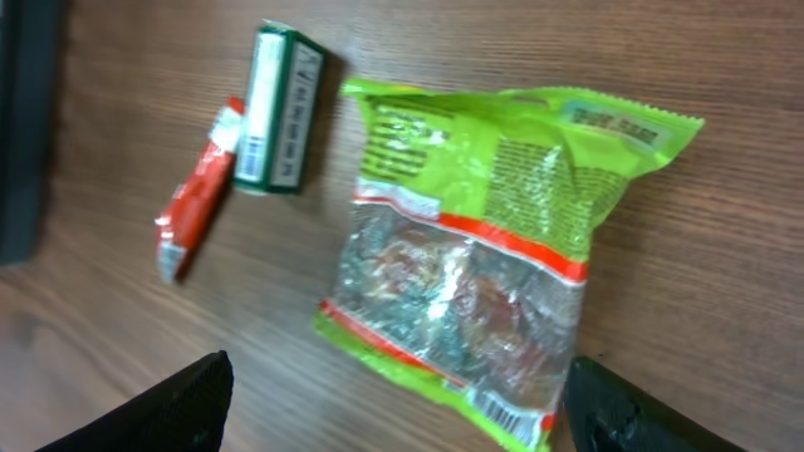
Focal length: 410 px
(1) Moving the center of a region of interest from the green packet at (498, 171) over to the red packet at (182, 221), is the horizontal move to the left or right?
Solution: left
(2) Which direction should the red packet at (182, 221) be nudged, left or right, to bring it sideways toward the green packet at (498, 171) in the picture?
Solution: right
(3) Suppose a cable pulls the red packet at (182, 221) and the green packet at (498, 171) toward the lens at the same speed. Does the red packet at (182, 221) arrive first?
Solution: no
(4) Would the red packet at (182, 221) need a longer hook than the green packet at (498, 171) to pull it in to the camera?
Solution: yes
